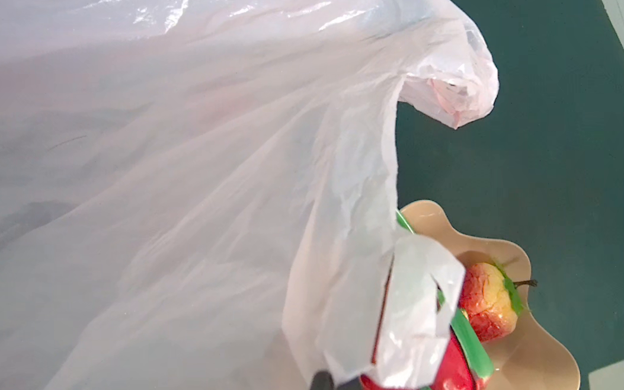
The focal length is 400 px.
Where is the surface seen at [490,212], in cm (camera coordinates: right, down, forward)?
(18.5, 1.6, 40.2)

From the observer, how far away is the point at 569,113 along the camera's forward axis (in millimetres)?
478

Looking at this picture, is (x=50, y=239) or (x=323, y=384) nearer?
(x=323, y=384)

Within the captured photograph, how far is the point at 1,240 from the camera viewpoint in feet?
0.800

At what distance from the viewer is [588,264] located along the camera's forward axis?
0.438 m

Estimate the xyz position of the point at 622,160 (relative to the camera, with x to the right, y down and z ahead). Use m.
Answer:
(0.408, -0.043, 0.498)

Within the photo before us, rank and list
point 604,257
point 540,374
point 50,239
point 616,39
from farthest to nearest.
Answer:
point 616,39
point 604,257
point 540,374
point 50,239

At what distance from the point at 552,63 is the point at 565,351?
33.8 cm

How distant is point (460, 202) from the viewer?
0.391 metres

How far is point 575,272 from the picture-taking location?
42.7cm

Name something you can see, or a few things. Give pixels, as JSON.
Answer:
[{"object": "bag", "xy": [78, 136]}]

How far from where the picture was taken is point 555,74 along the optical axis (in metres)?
0.485

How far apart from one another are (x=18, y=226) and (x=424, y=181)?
1.030ft

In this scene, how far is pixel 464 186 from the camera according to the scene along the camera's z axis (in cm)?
39.7

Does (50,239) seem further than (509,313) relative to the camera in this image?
No

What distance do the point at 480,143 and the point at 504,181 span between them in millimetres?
47

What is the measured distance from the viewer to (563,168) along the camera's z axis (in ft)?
1.492

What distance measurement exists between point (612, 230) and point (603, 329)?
4.48 inches
